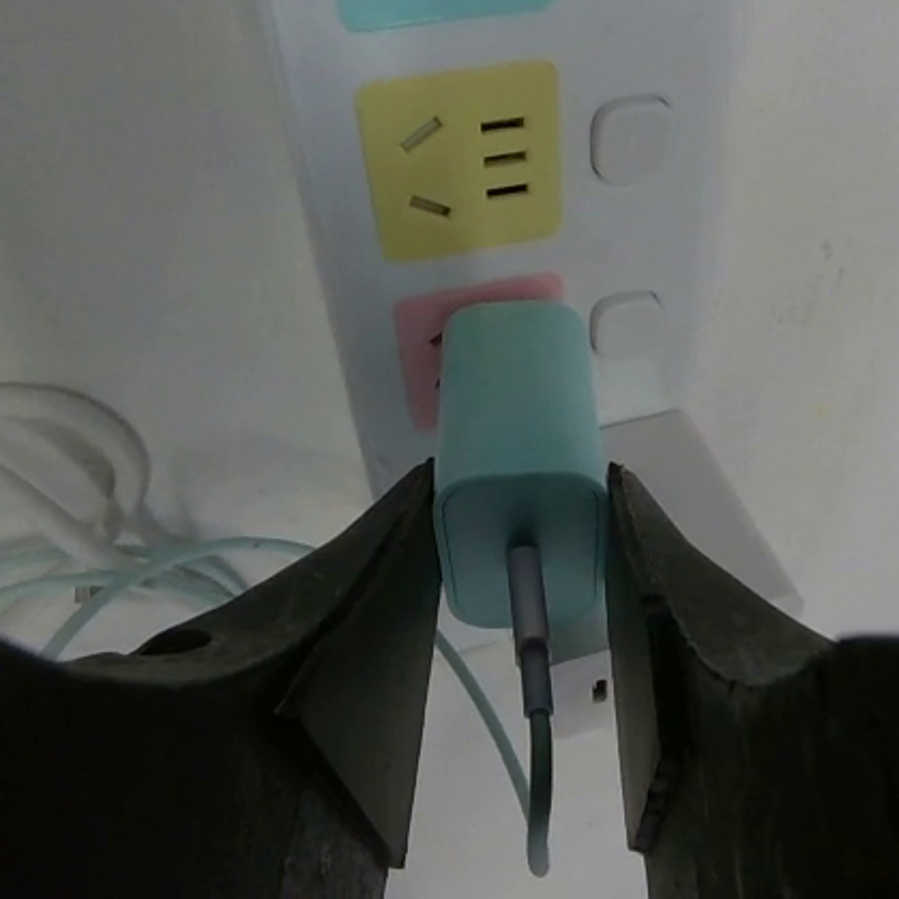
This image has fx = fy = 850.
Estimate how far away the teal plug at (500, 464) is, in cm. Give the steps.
True size ~ 2.7 cm
Endpoints: (436, 464), (603, 464)
Size in pixels = 603 - 436 = 167 px
Distance from the camera = focal length * true size / size in pixels = 850 * 2.7 / 167 = 13.7 cm
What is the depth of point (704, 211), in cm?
19.1
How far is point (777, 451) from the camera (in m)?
0.267
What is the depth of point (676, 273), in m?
0.197
